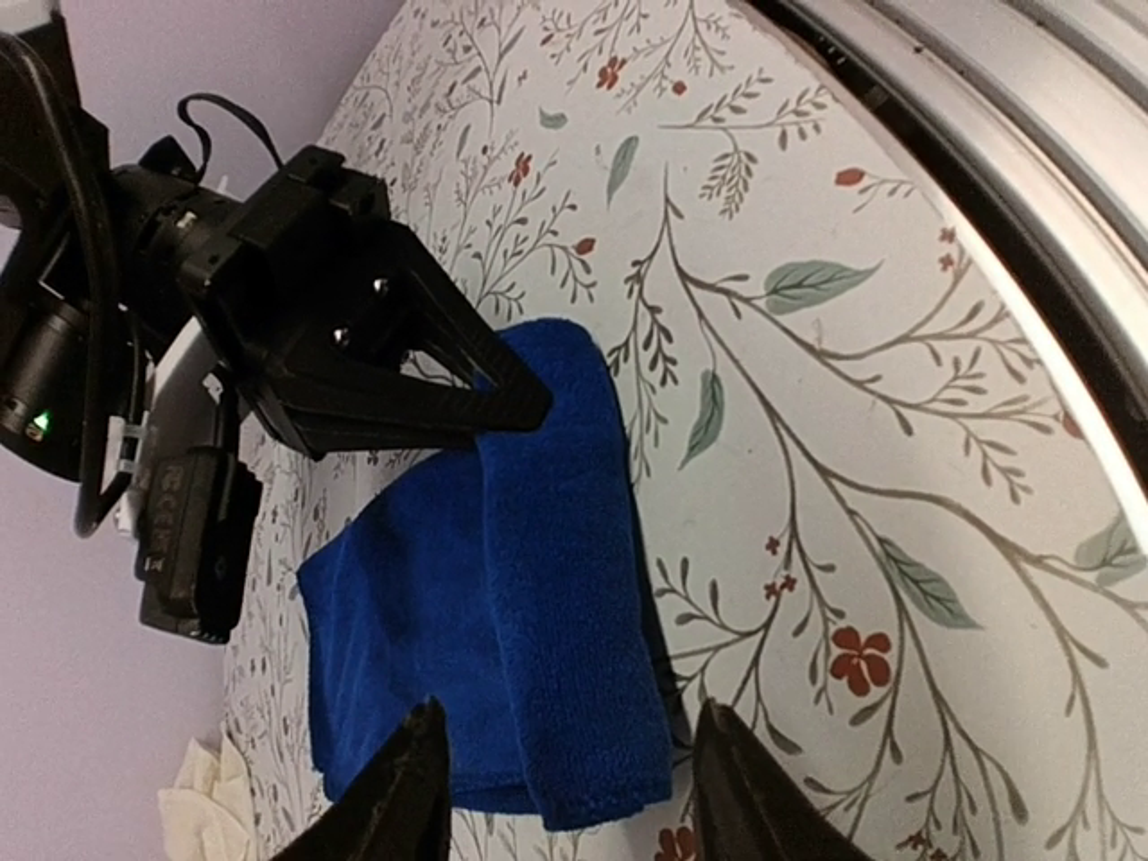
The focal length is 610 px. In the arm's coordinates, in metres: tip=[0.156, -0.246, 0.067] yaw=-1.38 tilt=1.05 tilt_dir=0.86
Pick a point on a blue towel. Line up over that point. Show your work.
Blue towel: pixel (452, 583)
Spot straight below the gripper: (761, 688)
Gap right in the image ≈ -0.125 m
Gap up in the image ≈ 0.030 m
Image right, in the arm's axes = (cos(yaw), sin(yaw)) = (cos(-1.38), sin(-1.38)) = (0.190, -0.982)
Image up, in the arm's axes = (-sin(yaw), cos(yaw)) = (0.982, 0.190)
Move = gap right × image right + gap up × image up = -0.125 × (0.190, -0.982) + 0.030 × (0.982, 0.190) = (0.006, 0.128) m
New position = tip + move = (0.156, -0.246) + (0.006, 0.128) = (0.162, -0.118) m
Distance to move = √(0.006² + 0.128²) = 0.128 m
Already lined up (within 0.02 m)? 0.128 ≥ 0.02, so no
